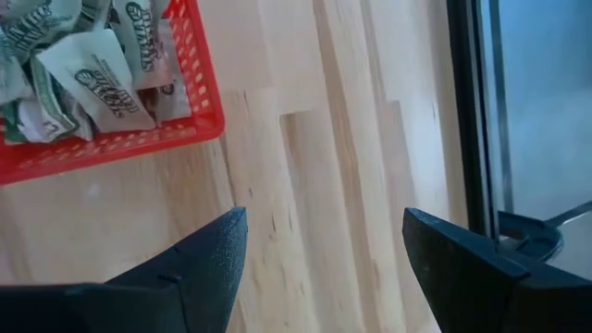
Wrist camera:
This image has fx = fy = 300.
Sideways adjustment for the red basket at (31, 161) (centimetres)?
left 14.1 cm
Quick one: depth of the red basket (centimetres)?
14.4 cm
The packet at (93, 75) on the left side of the tool?
yes
So how far away from us is the packet at (93, 75) in this picture (centimetres)?
15.0 cm
